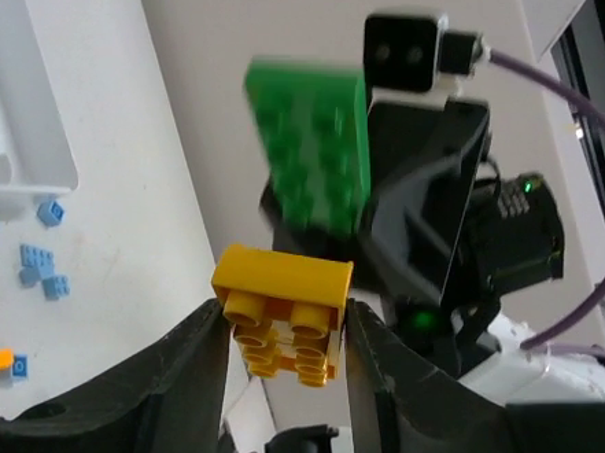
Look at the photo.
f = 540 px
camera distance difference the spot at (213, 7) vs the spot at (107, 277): 0.345m.
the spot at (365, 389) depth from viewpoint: 0.095m.
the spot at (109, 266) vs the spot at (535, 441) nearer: The spot at (535, 441).
